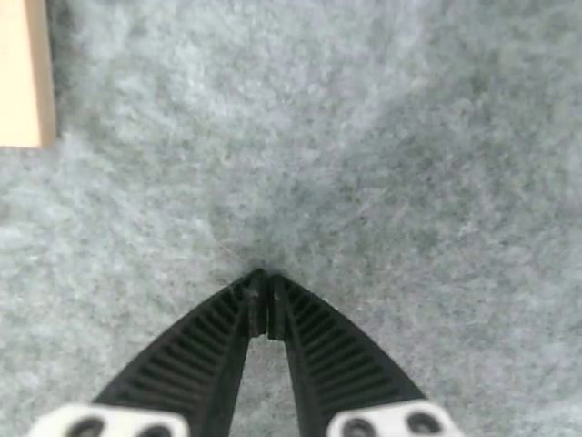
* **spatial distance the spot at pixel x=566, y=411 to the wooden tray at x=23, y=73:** 0.183 m.
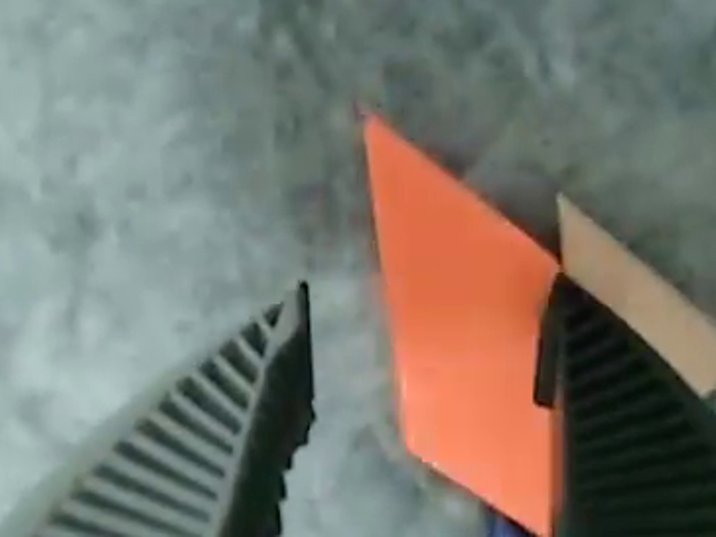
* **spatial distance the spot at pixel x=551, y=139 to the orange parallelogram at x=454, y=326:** 0.030 m.
